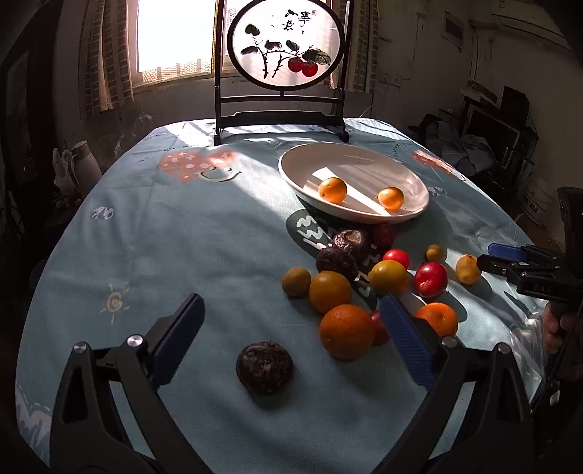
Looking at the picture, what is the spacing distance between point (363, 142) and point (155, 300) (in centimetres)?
59.7

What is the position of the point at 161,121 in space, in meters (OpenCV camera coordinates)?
(-0.690, -0.583, 0.943)

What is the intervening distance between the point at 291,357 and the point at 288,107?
119.6 cm

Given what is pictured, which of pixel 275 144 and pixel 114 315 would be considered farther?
pixel 275 144

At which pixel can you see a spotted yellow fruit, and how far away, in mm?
[468, 269], 208 mm

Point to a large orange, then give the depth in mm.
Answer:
[346, 331], 145 mm

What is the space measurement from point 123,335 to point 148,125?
109.6 cm

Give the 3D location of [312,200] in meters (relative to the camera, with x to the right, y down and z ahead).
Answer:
(0.026, -0.038, 0.276)

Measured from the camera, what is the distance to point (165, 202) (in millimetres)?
296

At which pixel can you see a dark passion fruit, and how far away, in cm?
[264, 366], 13.5 cm

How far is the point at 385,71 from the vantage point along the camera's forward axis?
102.9cm

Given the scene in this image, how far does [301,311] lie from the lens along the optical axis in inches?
7.70

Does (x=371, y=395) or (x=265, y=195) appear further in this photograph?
(x=265, y=195)

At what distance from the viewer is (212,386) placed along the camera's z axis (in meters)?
0.134

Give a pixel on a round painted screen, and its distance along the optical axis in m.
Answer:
(286,43), 0.426 m

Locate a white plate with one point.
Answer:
(411,171)

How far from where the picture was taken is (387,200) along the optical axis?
0.978ft

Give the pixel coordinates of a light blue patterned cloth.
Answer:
[164, 248]

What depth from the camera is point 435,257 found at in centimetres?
23.7

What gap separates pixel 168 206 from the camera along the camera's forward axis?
28.9 cm

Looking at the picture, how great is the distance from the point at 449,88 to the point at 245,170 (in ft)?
5.560

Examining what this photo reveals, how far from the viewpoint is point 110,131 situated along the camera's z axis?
0.860 metres

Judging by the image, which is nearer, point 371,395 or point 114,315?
point 371,395
